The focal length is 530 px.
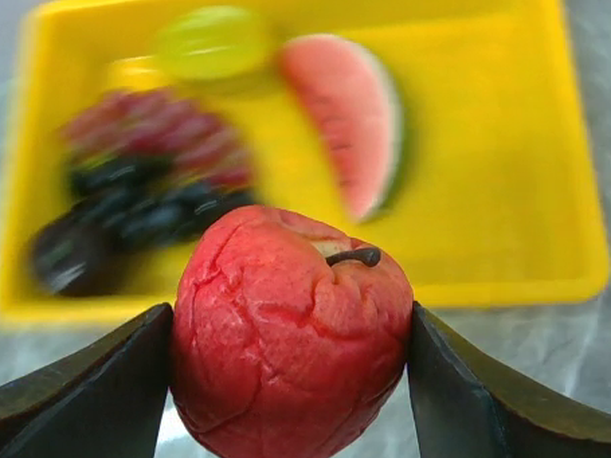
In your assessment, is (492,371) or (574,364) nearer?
(492,371)

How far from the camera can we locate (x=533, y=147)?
1.171 ft

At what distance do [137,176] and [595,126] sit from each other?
12.56 inches

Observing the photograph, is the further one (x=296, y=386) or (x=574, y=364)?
(x=574, y=364)

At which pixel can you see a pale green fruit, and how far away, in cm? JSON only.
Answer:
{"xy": [214, 40], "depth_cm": 39.1}

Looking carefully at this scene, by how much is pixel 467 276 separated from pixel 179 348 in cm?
25.7

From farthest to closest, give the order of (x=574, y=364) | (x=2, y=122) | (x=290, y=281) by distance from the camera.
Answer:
1. (x=2, y=122)
2. (x=574, y=364)
3. (x=290, y=281)

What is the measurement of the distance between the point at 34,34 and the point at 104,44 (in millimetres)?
53

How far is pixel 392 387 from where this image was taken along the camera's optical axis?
0.13 meters

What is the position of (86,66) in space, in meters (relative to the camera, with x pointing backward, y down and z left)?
(-0.435, -0.132, 0.178)

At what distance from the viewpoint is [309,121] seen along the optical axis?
40.0 centimetres

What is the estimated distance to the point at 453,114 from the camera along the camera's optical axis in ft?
1.26

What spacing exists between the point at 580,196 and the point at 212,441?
25.1 cm

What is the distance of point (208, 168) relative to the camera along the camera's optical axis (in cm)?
37.5

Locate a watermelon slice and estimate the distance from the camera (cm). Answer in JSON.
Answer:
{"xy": [343, 117], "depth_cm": 36.9}

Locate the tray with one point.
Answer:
[539, 278]

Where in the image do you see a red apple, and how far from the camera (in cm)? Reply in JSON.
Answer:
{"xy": [270, 352], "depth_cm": 11.3}

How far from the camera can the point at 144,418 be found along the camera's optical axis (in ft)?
0.39

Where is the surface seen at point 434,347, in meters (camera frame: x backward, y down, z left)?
(-0.113, 0.026, -0.028)

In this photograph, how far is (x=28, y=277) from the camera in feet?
1.13

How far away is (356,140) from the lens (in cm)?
36.1
